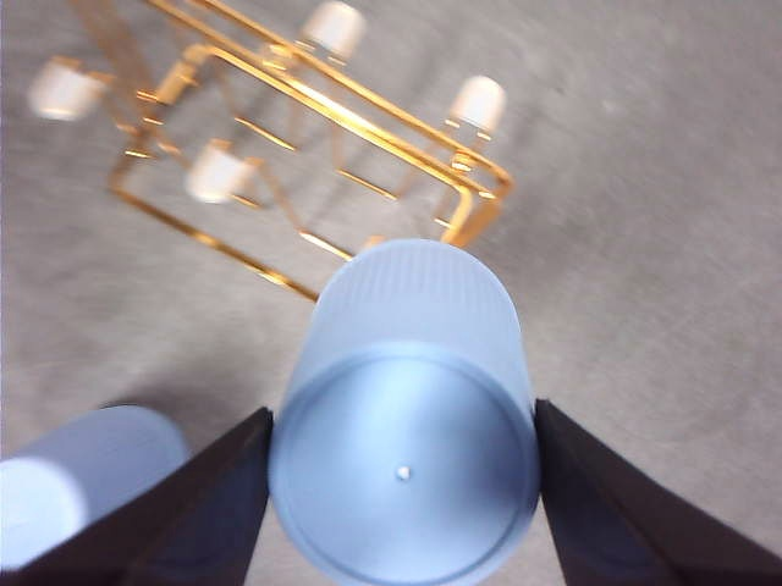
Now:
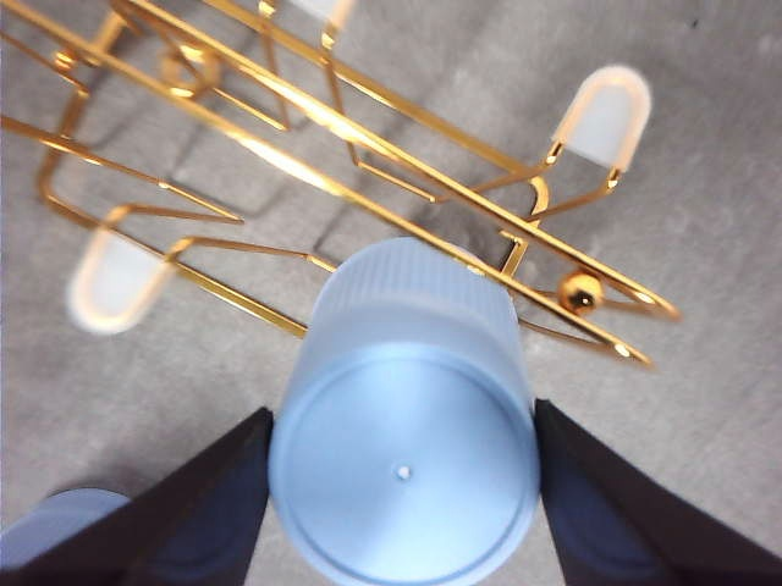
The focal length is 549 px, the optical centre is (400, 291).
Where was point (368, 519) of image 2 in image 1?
moved
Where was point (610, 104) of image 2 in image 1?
[481, 92]
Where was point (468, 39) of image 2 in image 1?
[415, 98]
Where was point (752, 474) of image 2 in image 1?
[627, 398]
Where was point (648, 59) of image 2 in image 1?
[532, 114]
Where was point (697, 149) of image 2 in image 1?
[568, 171]
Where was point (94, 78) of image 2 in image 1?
[160, 113]
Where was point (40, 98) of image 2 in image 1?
[120, 123]
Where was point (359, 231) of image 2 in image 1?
[340, 219]
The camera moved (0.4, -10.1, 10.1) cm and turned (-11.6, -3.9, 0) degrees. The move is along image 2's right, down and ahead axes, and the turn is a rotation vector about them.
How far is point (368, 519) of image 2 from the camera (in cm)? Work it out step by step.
In image 1: it moved, so can't triangulate
Depth ~ 11.5 cm
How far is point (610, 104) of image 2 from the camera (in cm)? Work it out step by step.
In image 1: (481, 92)
Lens distortion: small
With the camera's turn undone = (481, 92) rotated by (11.6, 3.9, 0) degrees = (530, -50)
Disparity in y = -50 - 104 = -154 px
Pixels from centre = -50 - 291 = -341 px
Depth = (focal length * move down - pixels from centre * move ahead) / disparity = (549 * (-10.1) - (-341) * 10.1) / (-154) = (-5544.9 - (-3444.1)) / (-154) = -2100.8 / (-154) = 13.6 cm
